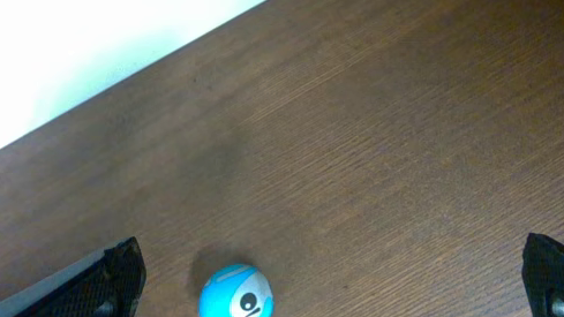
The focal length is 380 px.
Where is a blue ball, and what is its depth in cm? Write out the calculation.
Location: (238, 301)
Edges: (201, 296), (272, 296)
Apparent size = 272 - 201 = 71 px
Actual size ≈ 5.6 cm
Distance = focal length · actual size / apparent size = 380 · 5.6 / 71 = 30.0 cm
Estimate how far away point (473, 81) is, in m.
0.382
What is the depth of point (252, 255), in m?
0.349
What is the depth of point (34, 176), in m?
0.428
